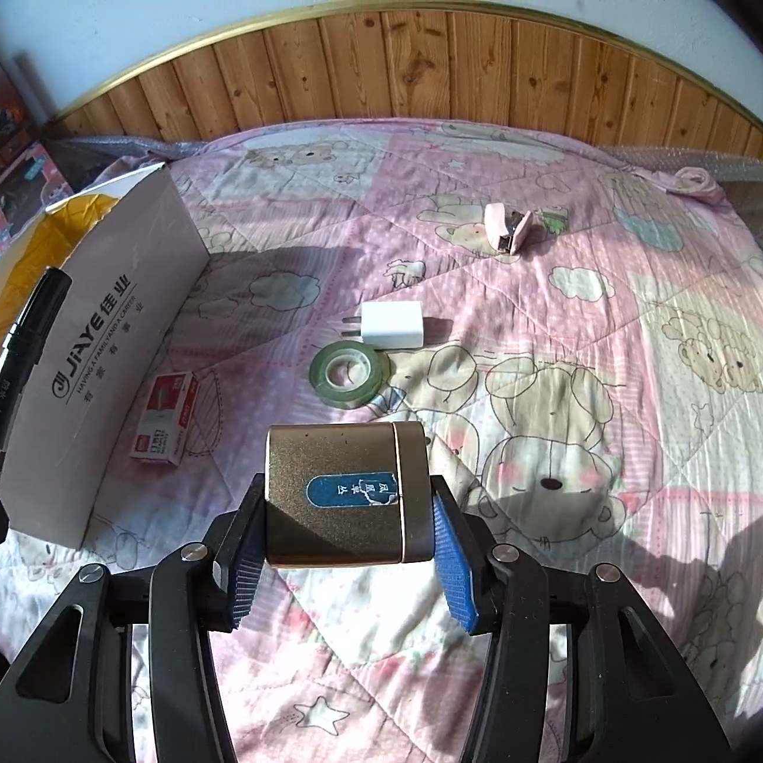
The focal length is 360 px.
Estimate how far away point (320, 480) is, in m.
0.109
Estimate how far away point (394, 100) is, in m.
0.427
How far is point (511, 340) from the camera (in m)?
0.244
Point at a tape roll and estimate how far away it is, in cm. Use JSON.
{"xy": [345, 374], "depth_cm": 24.9}
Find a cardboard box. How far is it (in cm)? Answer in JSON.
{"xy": [130, 247], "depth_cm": 23.2}
